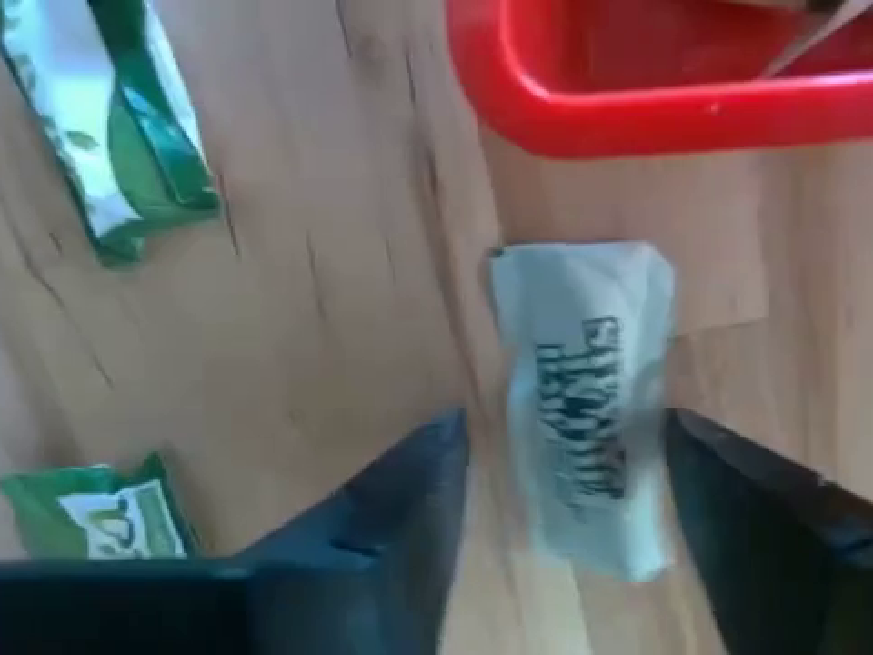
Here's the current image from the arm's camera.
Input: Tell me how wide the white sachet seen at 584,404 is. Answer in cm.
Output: 2.8 cm
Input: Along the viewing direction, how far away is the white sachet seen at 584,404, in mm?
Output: 105 mm
